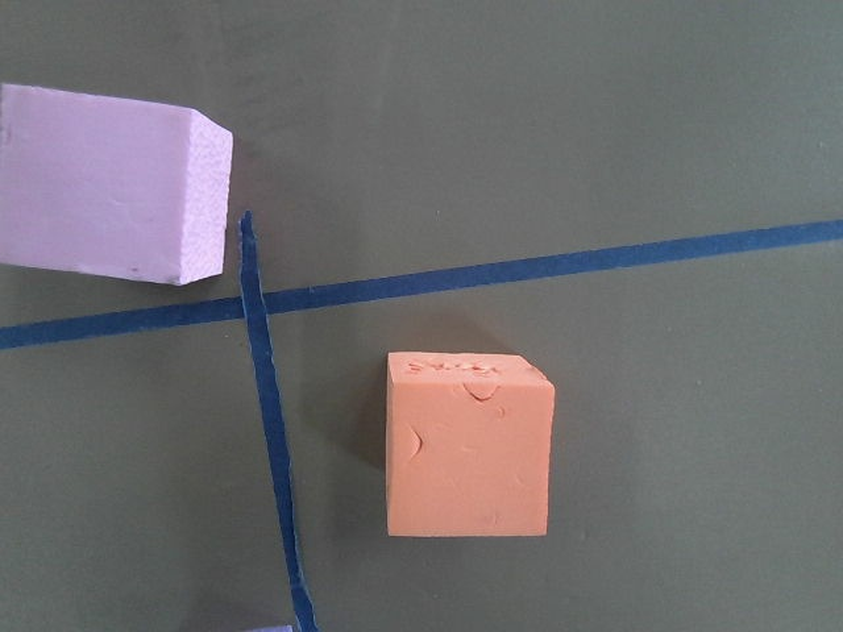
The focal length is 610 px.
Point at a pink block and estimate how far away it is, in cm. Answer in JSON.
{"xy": [115, 183], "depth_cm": 20.4}
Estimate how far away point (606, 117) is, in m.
0.273
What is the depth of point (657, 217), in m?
0.281
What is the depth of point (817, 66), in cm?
27.7
